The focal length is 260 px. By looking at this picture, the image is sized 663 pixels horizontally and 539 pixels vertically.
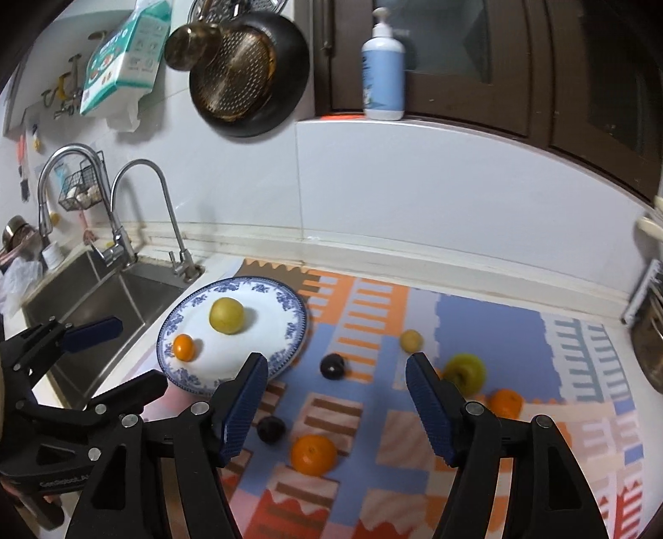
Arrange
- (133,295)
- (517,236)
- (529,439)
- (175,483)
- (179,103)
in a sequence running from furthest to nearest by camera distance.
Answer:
(133,295) → (179,103) → (517,236) → (175,483) → (529,439)

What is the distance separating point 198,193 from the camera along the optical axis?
47.3cm

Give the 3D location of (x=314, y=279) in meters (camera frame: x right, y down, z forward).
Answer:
(-0.028, 0.016, 0.419)

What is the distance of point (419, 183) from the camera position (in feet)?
1.13

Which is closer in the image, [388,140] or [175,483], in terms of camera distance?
[175,483]

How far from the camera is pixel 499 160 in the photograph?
28.2cm

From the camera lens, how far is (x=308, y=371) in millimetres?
277

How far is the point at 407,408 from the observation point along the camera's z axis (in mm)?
231

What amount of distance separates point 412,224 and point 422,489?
34.9 centimetres

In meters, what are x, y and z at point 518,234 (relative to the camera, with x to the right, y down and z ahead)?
(0.288, -0.059, 0.326)

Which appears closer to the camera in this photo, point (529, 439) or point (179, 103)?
point (529, 439)

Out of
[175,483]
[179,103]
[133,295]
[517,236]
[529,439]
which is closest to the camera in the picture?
[529,439]

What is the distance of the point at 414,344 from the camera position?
0.28 metres

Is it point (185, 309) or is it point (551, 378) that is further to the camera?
point (185, 309)

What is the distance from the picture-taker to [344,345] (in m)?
0.31

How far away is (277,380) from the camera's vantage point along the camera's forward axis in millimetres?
266

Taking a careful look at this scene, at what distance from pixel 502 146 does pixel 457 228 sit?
0.482 ft

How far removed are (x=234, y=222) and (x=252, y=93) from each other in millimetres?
259

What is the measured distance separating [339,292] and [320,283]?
3.7 cm

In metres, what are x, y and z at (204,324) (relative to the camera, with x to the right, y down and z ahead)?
(-0.183, 0.076, 0.335)

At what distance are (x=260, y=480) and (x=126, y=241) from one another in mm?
635

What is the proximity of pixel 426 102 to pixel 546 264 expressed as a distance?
330 mm

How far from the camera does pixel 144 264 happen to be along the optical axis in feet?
1.74
